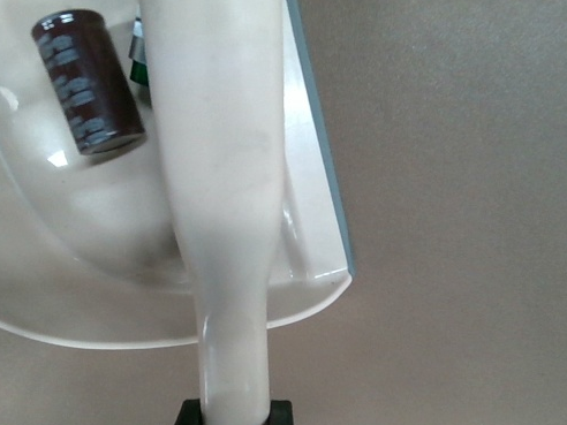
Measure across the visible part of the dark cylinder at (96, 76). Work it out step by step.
Real size ≈ 2.8 cm
Endpoints: (56, 93), (120, 67)
Apparent size = √((120 − 56)² + (93 − 67)²) = 69 px
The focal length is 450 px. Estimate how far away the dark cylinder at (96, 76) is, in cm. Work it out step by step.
Distance = focal length × real size ÷ apparent size = 450 × 2.8 ÷ 69 = 18.3 cm
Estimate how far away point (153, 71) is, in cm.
12.8
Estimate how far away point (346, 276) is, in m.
0.209
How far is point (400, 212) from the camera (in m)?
0.200
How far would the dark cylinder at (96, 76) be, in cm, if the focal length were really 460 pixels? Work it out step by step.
Distance = focal length × real size ÷ apparent size = 460 × 2.8 ÷ 69 = 18.7 cm
